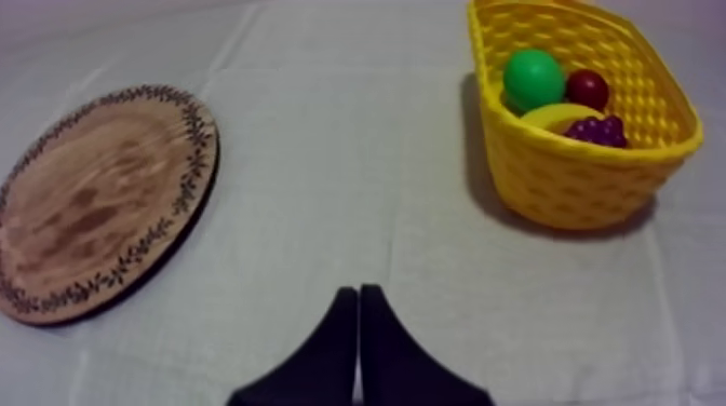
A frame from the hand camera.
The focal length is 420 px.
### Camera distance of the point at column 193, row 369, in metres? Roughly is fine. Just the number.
0.25

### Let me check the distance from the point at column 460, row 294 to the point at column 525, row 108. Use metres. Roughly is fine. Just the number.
0.19

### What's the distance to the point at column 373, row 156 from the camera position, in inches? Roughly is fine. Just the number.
14

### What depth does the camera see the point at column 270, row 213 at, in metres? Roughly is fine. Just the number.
0.33

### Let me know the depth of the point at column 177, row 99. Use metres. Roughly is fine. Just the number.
0.41

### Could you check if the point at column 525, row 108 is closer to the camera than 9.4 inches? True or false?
False

